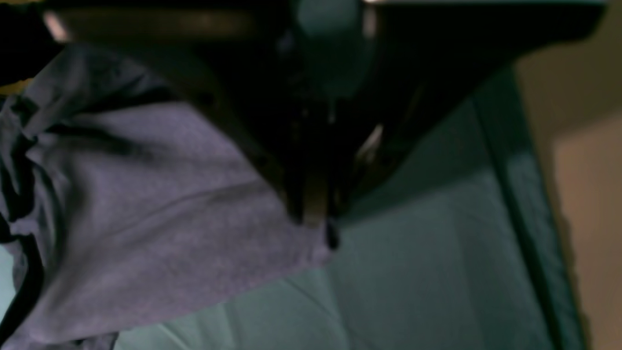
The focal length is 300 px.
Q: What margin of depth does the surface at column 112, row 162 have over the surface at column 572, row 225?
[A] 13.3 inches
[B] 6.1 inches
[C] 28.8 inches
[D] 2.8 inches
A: B
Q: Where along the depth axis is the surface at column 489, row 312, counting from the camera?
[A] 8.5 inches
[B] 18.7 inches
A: A
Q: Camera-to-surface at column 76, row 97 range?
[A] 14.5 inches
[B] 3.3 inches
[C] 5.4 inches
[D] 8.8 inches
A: A
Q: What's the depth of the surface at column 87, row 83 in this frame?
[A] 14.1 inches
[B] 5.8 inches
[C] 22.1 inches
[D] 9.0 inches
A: A
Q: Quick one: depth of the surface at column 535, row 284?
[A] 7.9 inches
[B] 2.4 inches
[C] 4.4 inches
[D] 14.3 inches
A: A
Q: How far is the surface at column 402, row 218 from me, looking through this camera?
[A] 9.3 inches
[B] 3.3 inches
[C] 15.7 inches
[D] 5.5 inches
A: A
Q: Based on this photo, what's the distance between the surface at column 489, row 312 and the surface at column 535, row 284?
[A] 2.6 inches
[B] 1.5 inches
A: B
